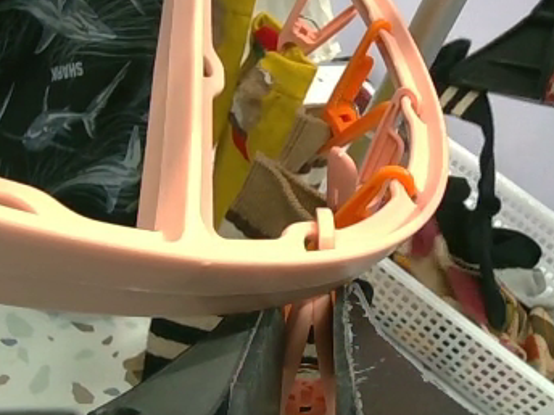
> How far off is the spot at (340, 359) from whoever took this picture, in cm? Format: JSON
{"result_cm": 9.9}
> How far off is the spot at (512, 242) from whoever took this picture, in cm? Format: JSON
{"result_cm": 68.2}
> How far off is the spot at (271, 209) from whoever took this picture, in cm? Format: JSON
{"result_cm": 17.6}
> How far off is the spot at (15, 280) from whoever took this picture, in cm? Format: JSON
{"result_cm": 9.1}
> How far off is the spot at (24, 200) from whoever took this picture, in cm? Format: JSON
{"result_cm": 8.9}
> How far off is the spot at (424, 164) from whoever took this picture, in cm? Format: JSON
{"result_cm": 18.2}
